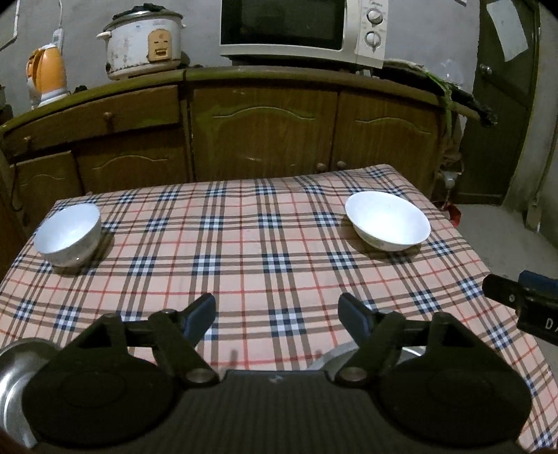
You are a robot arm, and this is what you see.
The plaid tablecloth located at (243, 244) has a depth from the camera of 15.6 inches.
Of the point at (175, 345) and the wooden sideboard located at (262, 139), the shallower in depth is the point at (175, 345).
When the microwave located at (303, 27) and the small white bowl located at (68, 234) are compared by camera distance, the farther is the microwave.
In this image, the depth of the point at (398, 263) is roughly 15.0 inches.
Relative to the camera, the wide white bowl located at (387, 219) sits at a depth of 17.4 inches.
The estimated depth of the point at (309, 188) from the camera is 20.8 inches.
The rice cooker located at (143, 42) sits 20.8 inches from the camera.
